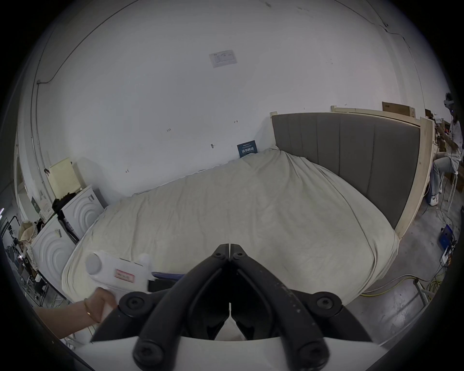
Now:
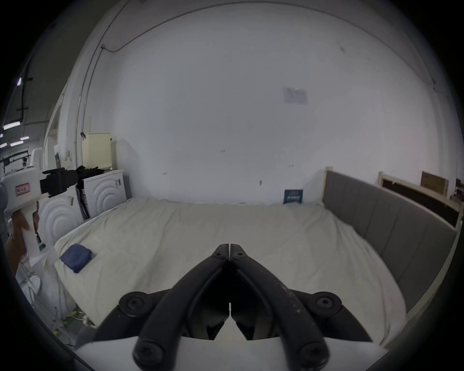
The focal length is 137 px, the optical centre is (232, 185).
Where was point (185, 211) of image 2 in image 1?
[153, 195]
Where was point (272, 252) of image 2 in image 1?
[227, 199]
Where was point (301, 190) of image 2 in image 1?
[253, 141]
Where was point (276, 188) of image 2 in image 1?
[228, 146]
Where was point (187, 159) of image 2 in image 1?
[141, 149]
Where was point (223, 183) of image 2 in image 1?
[179, 159]
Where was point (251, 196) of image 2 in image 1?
[208, 161]
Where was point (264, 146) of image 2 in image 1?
[205, 112]
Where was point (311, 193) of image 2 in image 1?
[264, 140]
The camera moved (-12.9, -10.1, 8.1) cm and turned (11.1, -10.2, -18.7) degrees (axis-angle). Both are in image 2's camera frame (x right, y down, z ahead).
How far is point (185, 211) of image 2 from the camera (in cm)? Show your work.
In image 1: (153, 195)
Lens distortion: too large to triangulate
Depth ≈ 101.0 cm
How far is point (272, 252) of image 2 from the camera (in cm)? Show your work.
In image 1: (227, 199)
Lens distortion: too large to triangulate
Depth ≈ 55.1 cm
